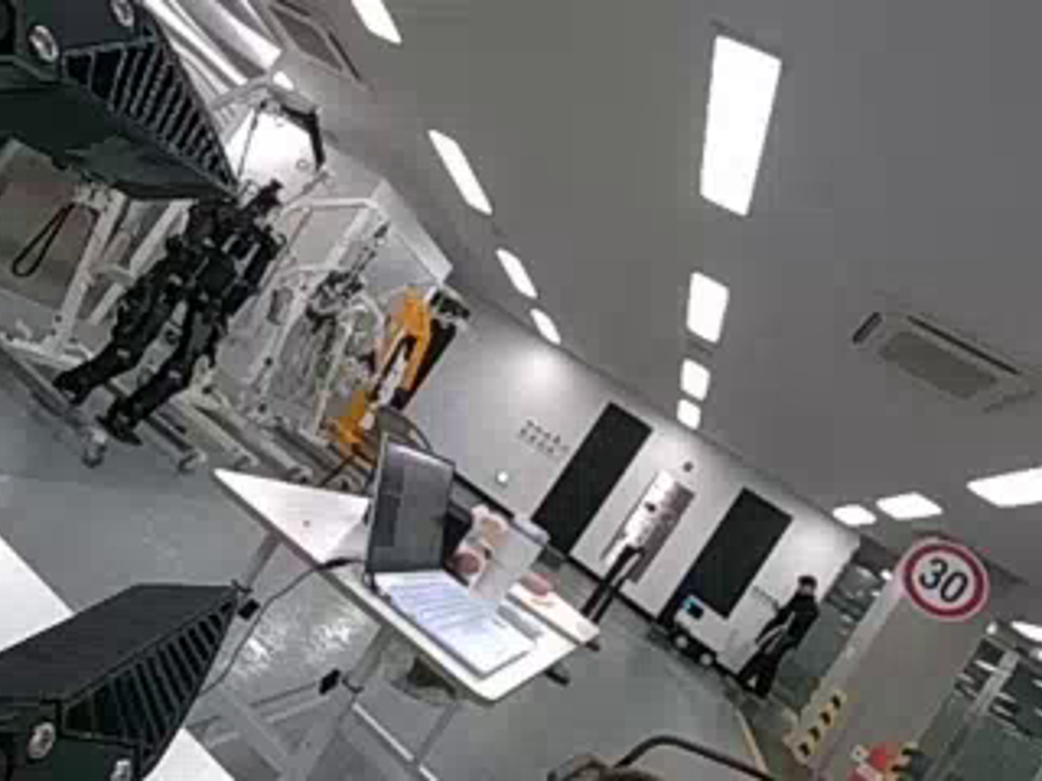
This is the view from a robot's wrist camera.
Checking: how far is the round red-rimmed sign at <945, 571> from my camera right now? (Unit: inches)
163.3 inches.
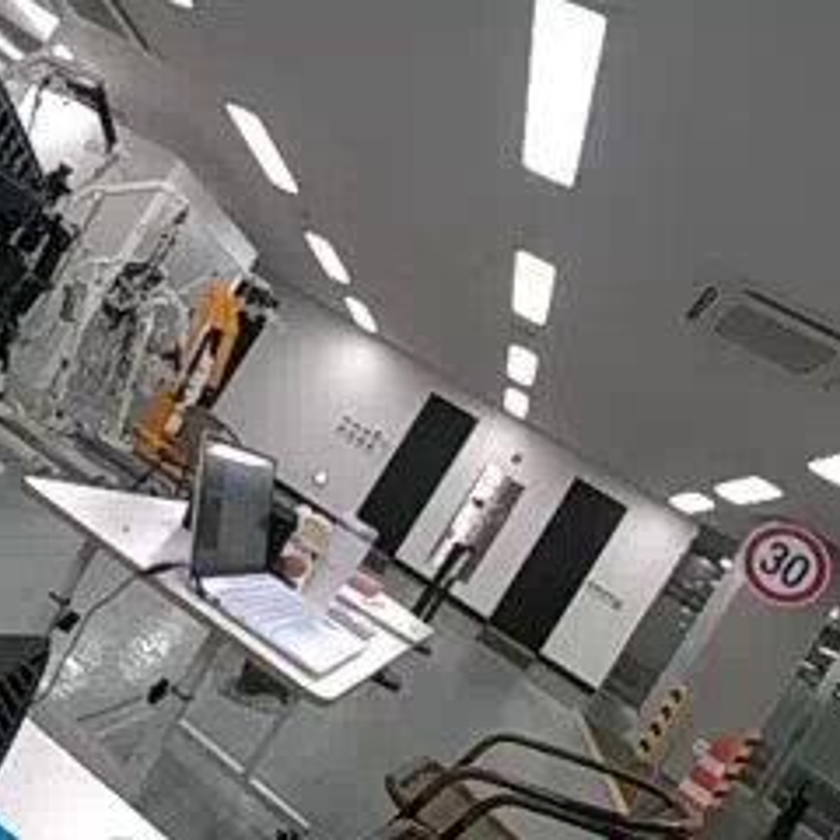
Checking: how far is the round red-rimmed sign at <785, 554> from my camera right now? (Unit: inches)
168.8 inches.
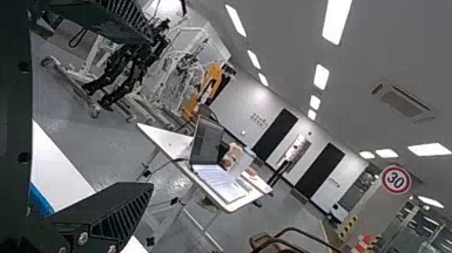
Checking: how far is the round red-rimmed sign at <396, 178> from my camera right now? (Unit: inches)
166.4 inches.
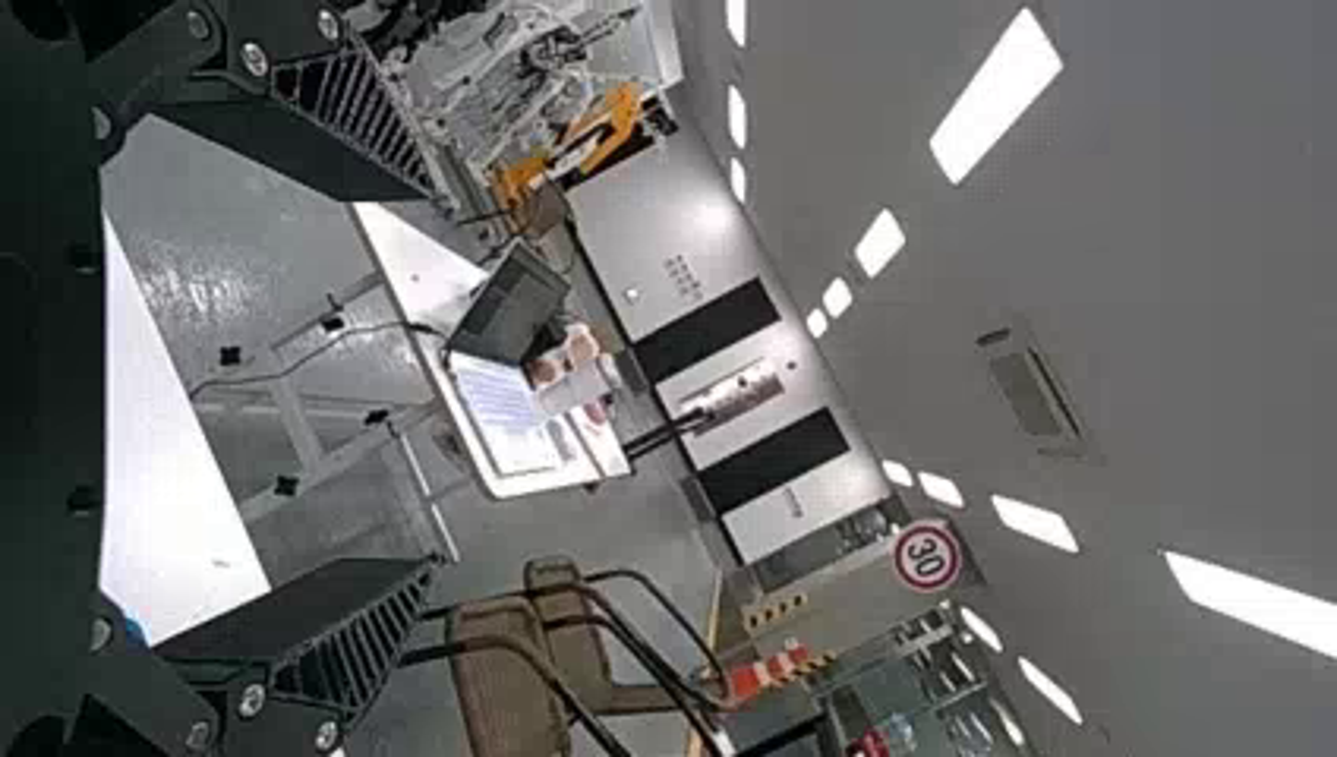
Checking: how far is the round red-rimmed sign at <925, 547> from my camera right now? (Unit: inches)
182.5 inches.
